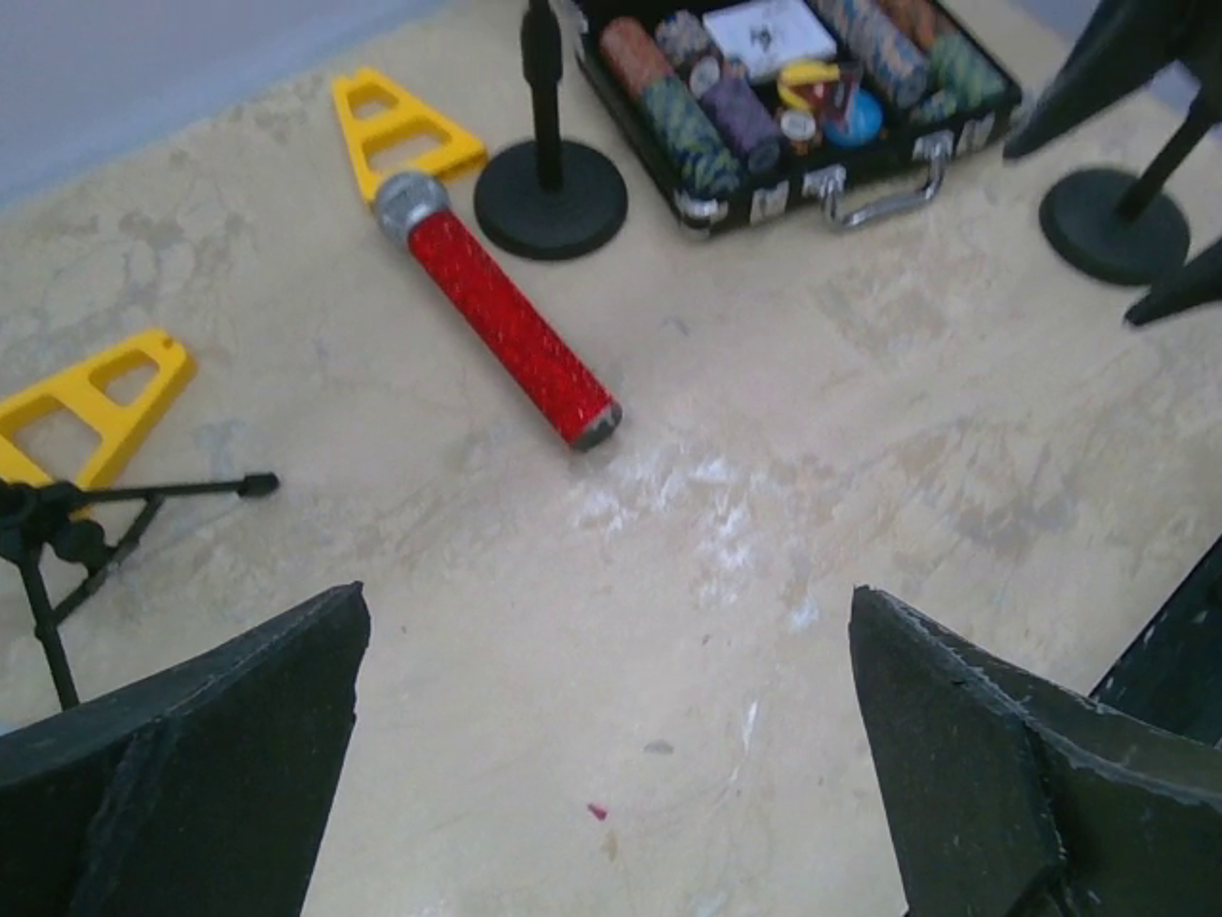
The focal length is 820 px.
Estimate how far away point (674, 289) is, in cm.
56.8
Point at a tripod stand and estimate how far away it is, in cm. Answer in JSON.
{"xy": [29, 511], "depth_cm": 36.7}
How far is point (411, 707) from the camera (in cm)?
43.5
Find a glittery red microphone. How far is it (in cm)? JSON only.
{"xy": [581, 409], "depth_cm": 48.1}
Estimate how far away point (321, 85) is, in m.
0.633
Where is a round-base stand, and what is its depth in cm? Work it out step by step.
Pixel: (547, 224)
Endpoints: (474, 204), (626, 197)
Apparent size = √((626 - 474)² + (204 - 197)²) = 152 px
True size ≈ 10.7 cm
Distance = focal length × true size / apparent size = 820 × 10.7 / 152 = 57.7 cm
